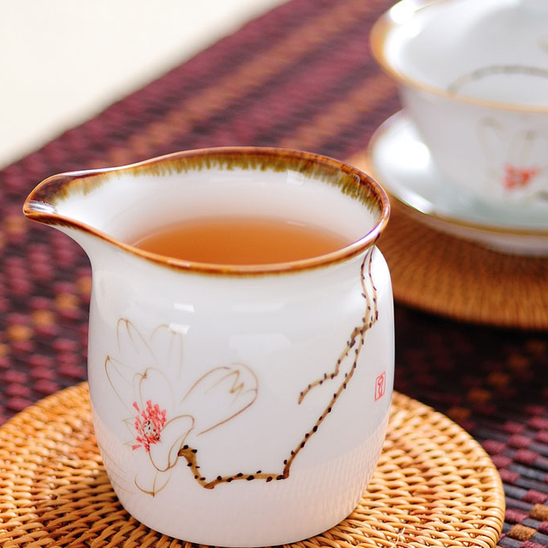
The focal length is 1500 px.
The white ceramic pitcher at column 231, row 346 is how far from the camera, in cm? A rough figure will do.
The camera is 37cm from the white ceramic pitcher at column 231, row 346.
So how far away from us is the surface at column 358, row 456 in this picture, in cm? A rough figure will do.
Close to 39cm.
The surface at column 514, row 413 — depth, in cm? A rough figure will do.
The camera is 47cm from the surface at column 514, row 413.
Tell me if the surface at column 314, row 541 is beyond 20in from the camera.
No.
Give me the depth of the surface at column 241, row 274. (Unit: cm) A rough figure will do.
Close to 36cm.
